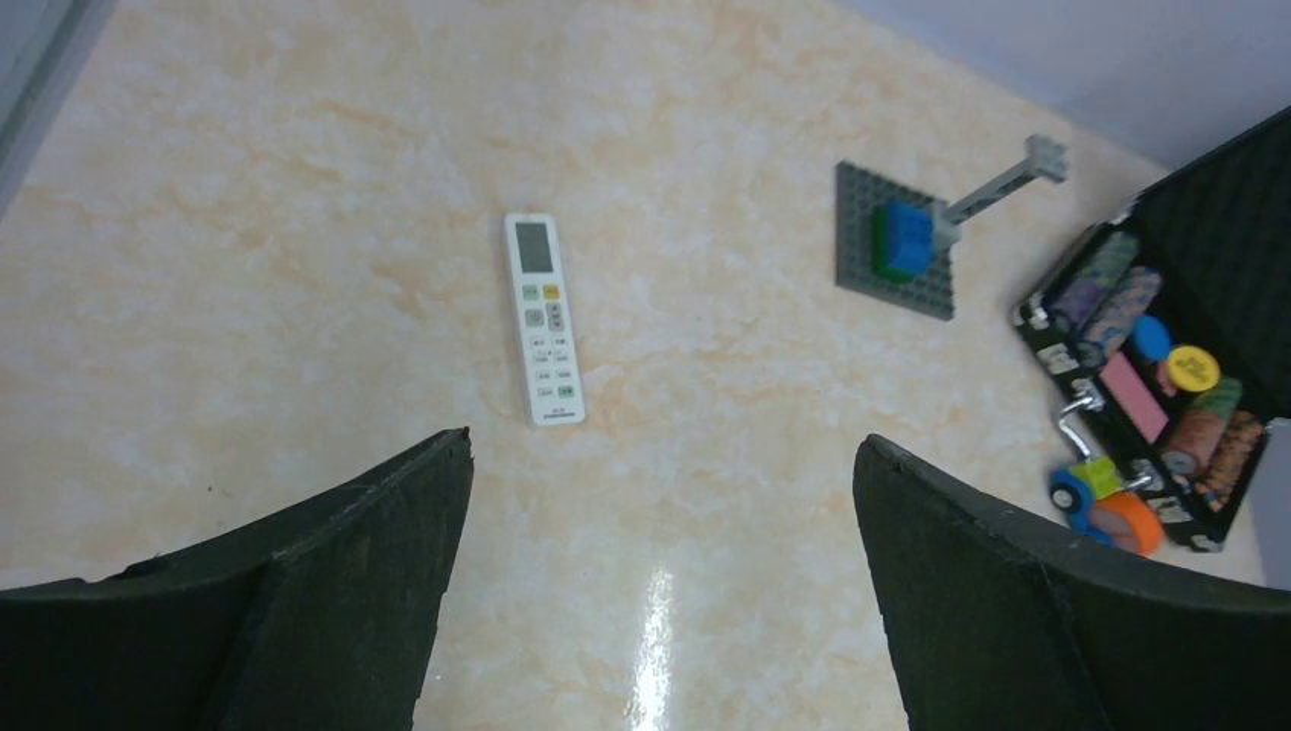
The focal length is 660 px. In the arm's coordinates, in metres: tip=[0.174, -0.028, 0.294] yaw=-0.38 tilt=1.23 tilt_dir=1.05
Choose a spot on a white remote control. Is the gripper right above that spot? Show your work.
White remote control: pixel (553, 379)
Where the gripper would land: (476, 539)
Offset right in the image ≈ 0.038 m
Offset up in the image ≈ 0.102 m
Image right, in the arm's axes = (cos(yaw), sin(yaw)) = (cos(-0.38), sin(-0.38)) = (0.929, -0.371)
Image up, in the arm's axes = (-sin(yaw), cos(yaw)) = (0.371, 0.929)
Move = offset right × image right + offset up × image up = 0.038 × (0.929, -0.371) + 0.102 × (0.371, 0.929) = (0.073, 0.081) m
Goal = tip + move = (0.174, -0.028) + (0.073, 0.081) = (0.247, 0.053) m
Distance to move = √(0.073² + 0.081²) = 0.109 m
Lined up (within 0.02 m)? 0.109 ≥ 0.02, so no
